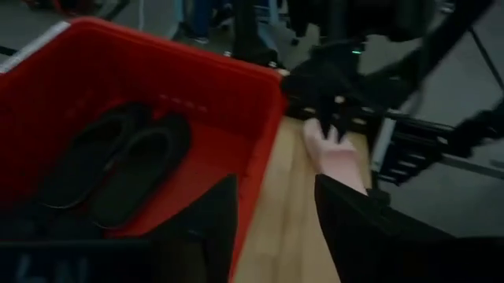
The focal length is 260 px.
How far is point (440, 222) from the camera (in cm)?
154.5
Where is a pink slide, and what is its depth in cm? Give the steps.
Position in the image: (335, 157)
Edge pixels: (304, 128), (362, 182)
Size in the image = √((362 − 304)² + (182 − 128)²) = 79 px
Actual size ≈ 18.9 cm
Depth = focal length × actual size ÷ size in the image = 260 × 18.9 ÷ 79 = 62.2 cm
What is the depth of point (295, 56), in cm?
225.6
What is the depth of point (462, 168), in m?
1.811
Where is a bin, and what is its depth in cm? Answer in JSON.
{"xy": [95, 66], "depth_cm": 53.4}
